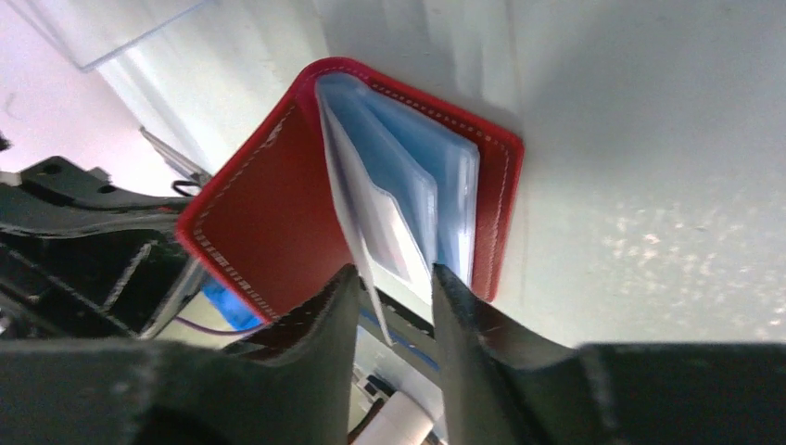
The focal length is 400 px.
Is your hand currently to the left of the red cover at (258, 224)? Return a boolean.

False

Quick check: if the gripper pushes 0.8 in straight ahead, do the fingertips go beyond the red cover at (258, 224)? Return a boolean.

True

Assuming the fingertips can cover 1 in in a straight line, is the wallet close enough for them to reach? Return a boolean.

False

